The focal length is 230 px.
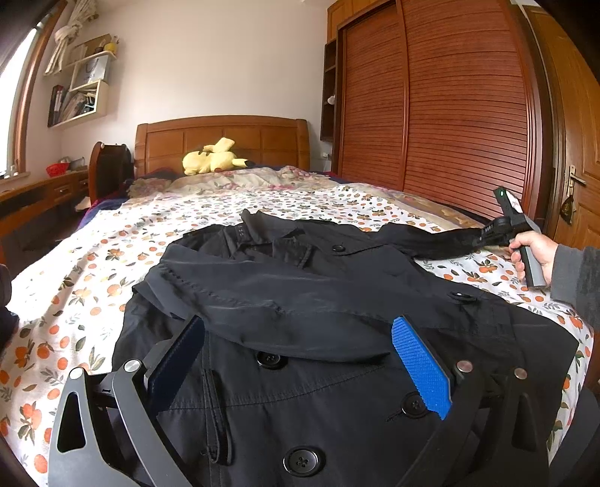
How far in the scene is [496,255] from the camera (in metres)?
0.406

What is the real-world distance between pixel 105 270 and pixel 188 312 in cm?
26.1

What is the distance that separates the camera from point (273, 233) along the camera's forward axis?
1.651 feet

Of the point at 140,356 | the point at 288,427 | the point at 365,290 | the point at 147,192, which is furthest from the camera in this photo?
the point at 147,192

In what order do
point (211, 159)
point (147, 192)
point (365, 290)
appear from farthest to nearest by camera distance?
point (211, 159) → point (147, 192) → point (365, 290)

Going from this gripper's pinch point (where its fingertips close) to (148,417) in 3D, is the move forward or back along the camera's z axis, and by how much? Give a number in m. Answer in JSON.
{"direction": "back", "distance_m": 0.090}

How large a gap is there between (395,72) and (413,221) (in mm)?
1019

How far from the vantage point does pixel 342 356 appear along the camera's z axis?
0.602ft

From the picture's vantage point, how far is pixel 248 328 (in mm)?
222

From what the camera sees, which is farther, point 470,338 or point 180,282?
point 180,282

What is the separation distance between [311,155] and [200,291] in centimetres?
201.1

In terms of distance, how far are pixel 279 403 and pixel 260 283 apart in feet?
0.597

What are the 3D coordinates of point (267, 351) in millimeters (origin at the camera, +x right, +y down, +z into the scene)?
(-29, 91, 196)

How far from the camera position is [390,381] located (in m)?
0.155

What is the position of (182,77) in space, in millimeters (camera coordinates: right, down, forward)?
(-984, -1473, 1339)

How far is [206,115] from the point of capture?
61.59 inches

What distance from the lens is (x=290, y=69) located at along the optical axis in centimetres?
164.9

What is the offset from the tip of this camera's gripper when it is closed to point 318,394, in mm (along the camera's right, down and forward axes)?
(15, 77, 25)

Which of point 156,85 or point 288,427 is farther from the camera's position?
point 156,85

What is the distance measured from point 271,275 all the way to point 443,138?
1.010 metres

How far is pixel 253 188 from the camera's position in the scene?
1223 millimetres

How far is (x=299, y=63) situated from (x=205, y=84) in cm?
89.2

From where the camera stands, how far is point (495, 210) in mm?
645

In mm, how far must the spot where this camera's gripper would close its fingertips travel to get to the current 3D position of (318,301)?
143

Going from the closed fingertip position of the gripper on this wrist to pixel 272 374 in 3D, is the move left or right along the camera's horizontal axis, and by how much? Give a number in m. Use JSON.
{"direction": "left", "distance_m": 0.023}

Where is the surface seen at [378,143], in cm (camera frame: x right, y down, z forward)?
(48.6, -66.2, 124.3)

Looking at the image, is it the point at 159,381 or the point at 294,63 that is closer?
the point at 159,381
